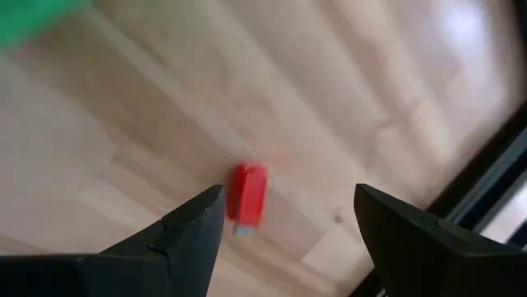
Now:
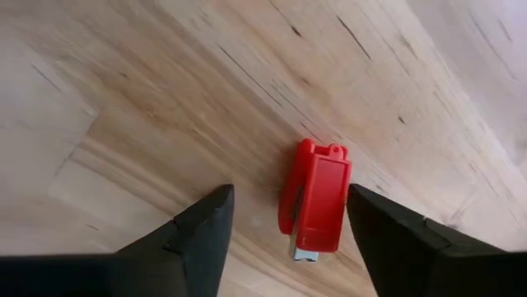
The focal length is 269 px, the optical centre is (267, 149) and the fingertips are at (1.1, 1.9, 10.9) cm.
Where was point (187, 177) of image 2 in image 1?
[171, 188]
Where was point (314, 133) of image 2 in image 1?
[246, 159]
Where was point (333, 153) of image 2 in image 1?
[258, 171]
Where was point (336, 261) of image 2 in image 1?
[259, 236]
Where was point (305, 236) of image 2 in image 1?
[242, 220]
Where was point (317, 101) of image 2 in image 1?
[248, 141]
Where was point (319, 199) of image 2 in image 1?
[250, 196]
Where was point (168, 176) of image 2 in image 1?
[159, 188]
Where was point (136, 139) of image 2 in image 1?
[141, 164]
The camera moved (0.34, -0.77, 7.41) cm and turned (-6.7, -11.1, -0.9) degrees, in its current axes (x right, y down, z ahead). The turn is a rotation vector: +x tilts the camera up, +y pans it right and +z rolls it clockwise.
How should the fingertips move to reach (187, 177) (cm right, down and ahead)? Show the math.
In image 1: (171, 188)
Lens distortion: small
Without the rotation = (171, 188) rotated by (6.7, 11.1, 0.9) degrees = (227, 154)
Parallax in x = 227 - 187 = 40 px
Pixels from centre = 227 - 267 = -40 px
Depth = (focal length * move right - pixels from centre * move ahead) / parallax = (269 * 0.34 - (-40) * 7.41) / 40 = (91.46 - (-296.4)) / 40 = 387.86 / 40 = 9.7 cm
Right of the camera = (x - centre x) * depth / focal length = (187 - 267) * 9.7 / 269 = -2.9 cm
Down from the camera = (y - centre y) * depth / focal length = (177 - 149) * 9.7 / 269 = 1.0 cm
From the fingertips = (right, down, depth) - fingertips = (-2.9, 1.0, 9.7) - (1.1, 1.9, 10.9) = (-4.0, -0.9, -1.2) cm
Between the fingers? maybe
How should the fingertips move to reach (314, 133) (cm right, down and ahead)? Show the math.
In image 1: (246, 159)
Lens distortion: small, but there's too little parallax to triangulate reliably
Depth by eye: about 10.0 cm
Right of the camera = (x - centre x) * depth / focal length = (314 - 267) * 10.0 / 269 = 1.7 cm
Down from the camera = (y - centre y) * depth / focal length = (133 - 149) * 10.0 / 269 = -0.6 cm
From the fingertips = (right, down, depth) - fingertips = (1.7, -0.6, 10.0) - (1.1, 1.9, 10.9) = (0.6, -2.5, -0.9) cm
Between the fingers? no
